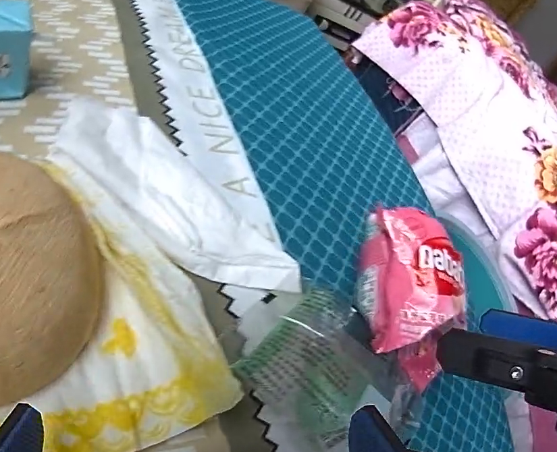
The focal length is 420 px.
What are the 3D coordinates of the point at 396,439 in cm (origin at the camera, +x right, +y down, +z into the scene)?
(3.2, 5.2, 9.2)

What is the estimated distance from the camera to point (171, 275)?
154 millimetres

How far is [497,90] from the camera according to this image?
0.63 m

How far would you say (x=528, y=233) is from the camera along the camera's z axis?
20.72 inches

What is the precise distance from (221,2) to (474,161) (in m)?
0.44

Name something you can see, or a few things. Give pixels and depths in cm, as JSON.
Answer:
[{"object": "white-yellow napkin", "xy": [138, 361], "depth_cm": 14.8}]

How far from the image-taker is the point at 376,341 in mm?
171

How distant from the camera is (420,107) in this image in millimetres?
734

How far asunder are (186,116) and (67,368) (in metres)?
0.17

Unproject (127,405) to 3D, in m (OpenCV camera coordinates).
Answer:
(-0.055, 0.066, 0.136)

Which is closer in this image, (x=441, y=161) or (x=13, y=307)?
(x=13, y=307)

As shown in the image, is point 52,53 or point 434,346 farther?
point 52,53

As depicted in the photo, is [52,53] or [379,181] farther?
[379,181]

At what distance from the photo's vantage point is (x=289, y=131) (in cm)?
29.8

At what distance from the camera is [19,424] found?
80 mm

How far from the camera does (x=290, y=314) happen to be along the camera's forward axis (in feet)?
0.59

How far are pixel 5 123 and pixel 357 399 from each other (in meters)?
0.22

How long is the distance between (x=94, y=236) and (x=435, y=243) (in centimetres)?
15.2
